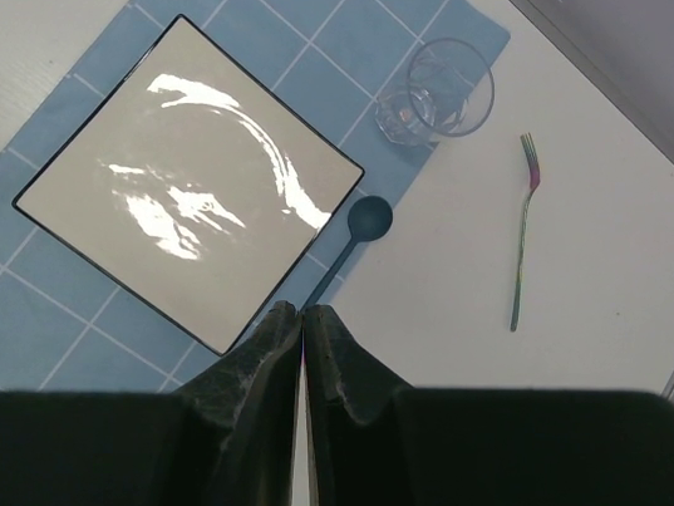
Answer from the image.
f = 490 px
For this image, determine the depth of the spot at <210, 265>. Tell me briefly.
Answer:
Roughly 42.8 centimeters.
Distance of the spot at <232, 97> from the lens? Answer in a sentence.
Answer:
That's 43.2 centimeters.
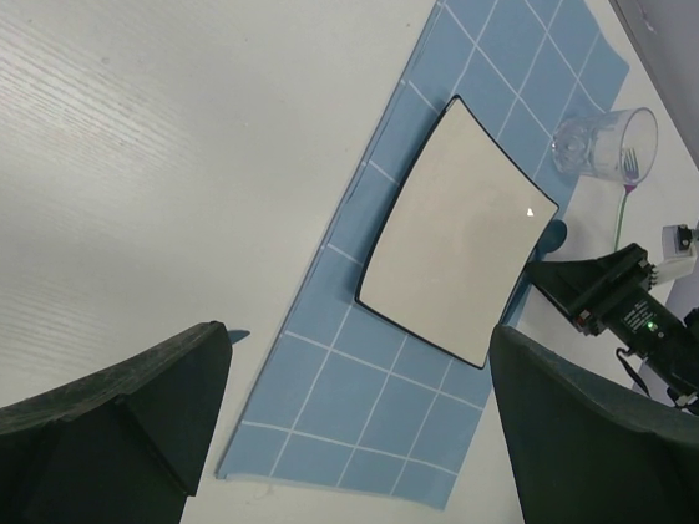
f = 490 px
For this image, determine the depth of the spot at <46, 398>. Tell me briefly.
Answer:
Roughly 8.7 centimeters.
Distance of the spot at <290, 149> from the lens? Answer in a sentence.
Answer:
That's 38.8 centimeters.
